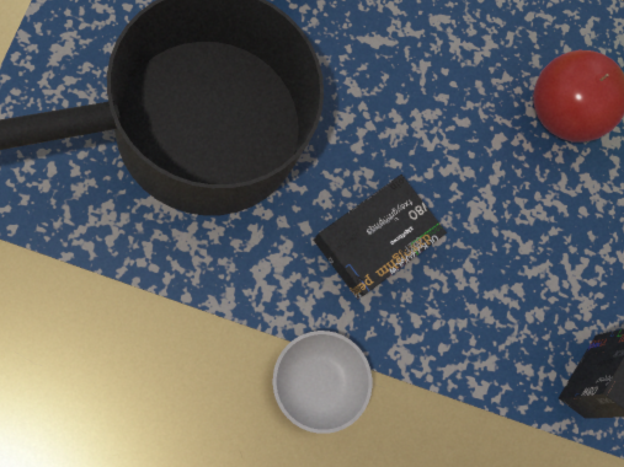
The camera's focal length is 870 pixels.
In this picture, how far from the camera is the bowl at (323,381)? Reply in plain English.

73.2 cm or so.

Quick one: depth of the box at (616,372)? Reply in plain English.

Its depth is about 69.8 cm.

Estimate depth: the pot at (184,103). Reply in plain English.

Estimated at 76.5 cm.

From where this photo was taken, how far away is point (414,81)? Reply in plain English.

Looks like 81.4 cm.

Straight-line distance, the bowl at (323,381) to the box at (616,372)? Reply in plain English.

23.5 cm or so.

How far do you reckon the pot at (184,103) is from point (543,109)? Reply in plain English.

~32.2 cm

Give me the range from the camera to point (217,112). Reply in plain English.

It's about 76.9 cm away.

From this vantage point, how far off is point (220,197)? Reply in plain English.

Roughly 68.7 cm from the viewpoint.

